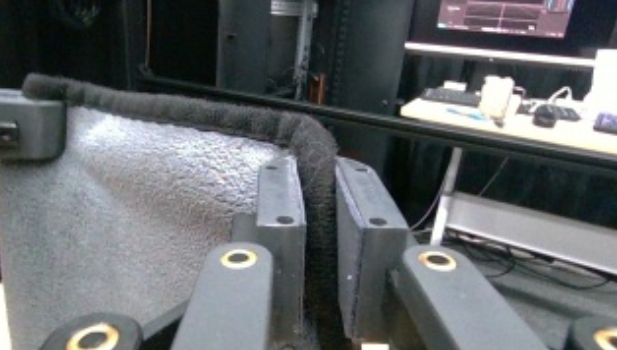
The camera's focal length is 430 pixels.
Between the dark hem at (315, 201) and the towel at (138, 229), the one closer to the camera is the dark hem.
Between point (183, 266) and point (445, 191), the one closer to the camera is point (183, 266).
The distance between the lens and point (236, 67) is 1.5 m.
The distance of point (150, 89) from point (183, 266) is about 1.4 m.
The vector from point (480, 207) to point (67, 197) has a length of 1.6 m.
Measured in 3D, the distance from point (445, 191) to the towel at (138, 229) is 1.5 m.
